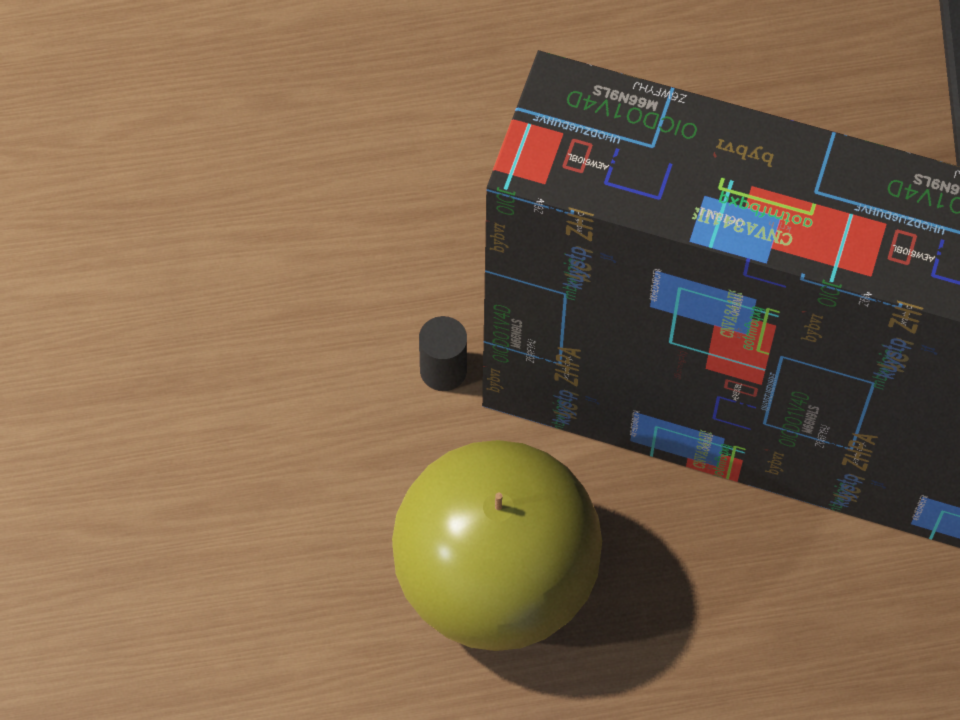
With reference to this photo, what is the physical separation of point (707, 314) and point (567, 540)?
0.324 ft

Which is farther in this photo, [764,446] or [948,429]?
[764,446]

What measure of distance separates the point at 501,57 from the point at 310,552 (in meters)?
0.239

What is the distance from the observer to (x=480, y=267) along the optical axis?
1.015 m

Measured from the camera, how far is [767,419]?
0.917m

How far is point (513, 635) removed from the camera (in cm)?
89.9

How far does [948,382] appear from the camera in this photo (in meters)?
0.849

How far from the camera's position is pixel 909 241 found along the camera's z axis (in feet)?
2.703

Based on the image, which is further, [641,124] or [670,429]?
[670,429]

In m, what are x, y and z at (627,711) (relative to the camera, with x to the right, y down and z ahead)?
(0.055, 0.132, 0.931)

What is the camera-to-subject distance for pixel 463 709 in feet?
3.053

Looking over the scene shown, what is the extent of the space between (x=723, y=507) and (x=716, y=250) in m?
0.174

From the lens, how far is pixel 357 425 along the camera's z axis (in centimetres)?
98.2

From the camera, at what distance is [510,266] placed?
0.876 metres

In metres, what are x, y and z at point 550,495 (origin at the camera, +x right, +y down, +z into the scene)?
(0.025, 0.049, 0.896)

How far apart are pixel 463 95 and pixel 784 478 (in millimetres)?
222

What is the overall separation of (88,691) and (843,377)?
1.001 feet

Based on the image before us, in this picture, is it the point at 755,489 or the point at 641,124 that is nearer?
the point at 641,124

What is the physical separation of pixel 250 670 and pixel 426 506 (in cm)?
10.0

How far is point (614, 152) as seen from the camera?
838 mm

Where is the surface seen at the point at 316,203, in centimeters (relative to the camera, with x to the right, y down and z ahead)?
(-6.8, -6.5, 102.8)
